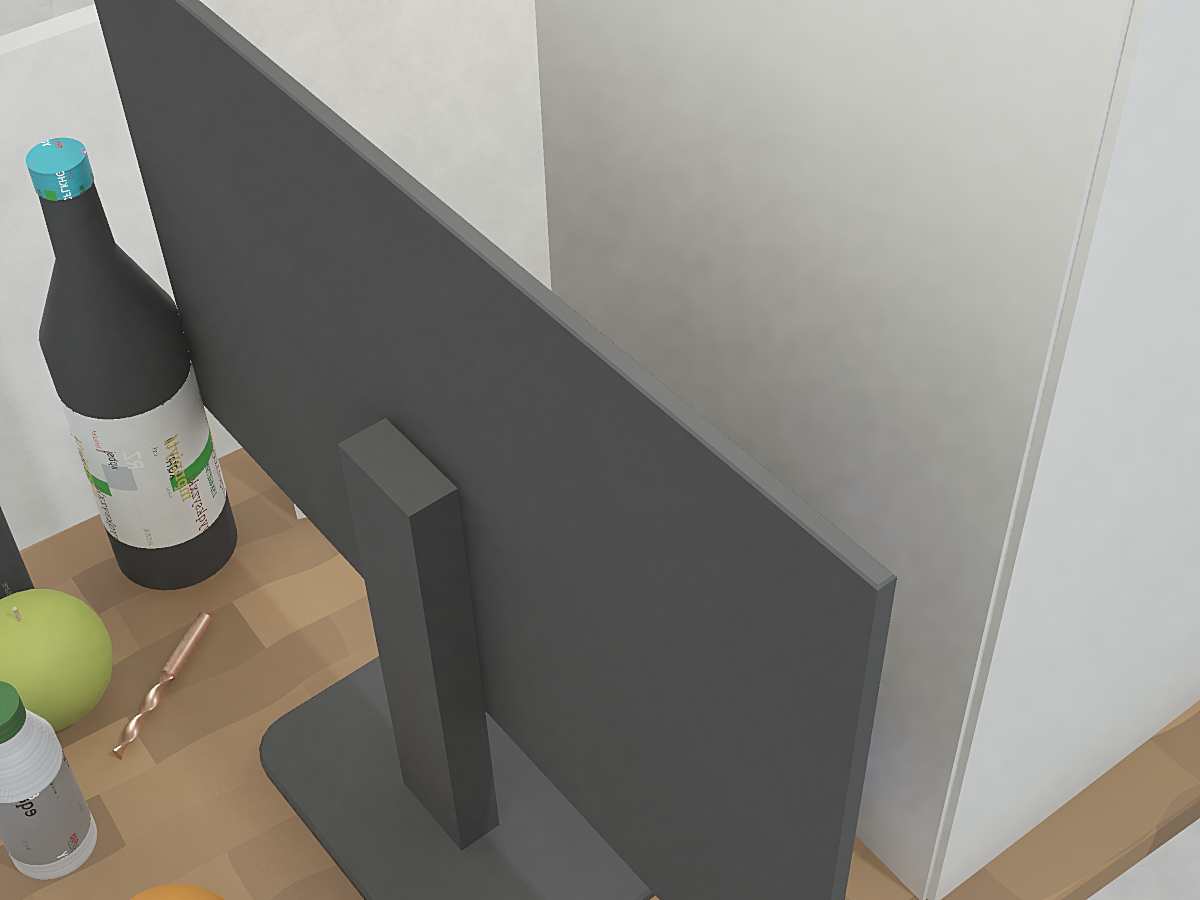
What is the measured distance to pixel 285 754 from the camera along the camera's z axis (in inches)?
37.66

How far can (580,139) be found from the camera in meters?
0.819

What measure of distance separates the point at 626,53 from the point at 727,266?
0.339 ft

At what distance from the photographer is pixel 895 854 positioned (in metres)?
0.896

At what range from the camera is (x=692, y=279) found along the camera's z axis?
2.601ft

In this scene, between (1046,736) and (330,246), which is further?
(1046,736)

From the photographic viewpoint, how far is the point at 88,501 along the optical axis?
52.49 inches

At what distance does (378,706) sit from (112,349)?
24.9 cm

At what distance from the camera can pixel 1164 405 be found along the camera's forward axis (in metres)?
0.692

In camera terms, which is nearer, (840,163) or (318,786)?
(840,163)

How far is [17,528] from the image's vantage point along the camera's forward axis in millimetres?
1308

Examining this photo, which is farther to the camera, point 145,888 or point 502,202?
point 502,202

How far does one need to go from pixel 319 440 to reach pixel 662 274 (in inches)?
7.56

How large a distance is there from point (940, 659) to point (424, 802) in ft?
1.016

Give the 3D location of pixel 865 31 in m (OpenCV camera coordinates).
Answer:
(0.095, -0.149, 0.611)

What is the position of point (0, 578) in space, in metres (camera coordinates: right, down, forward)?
(-0.345, 0.074, 0.985)

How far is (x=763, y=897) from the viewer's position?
676 mm

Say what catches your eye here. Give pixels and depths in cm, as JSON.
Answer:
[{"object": "monitor", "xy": [499, 529], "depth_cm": 71.5}]
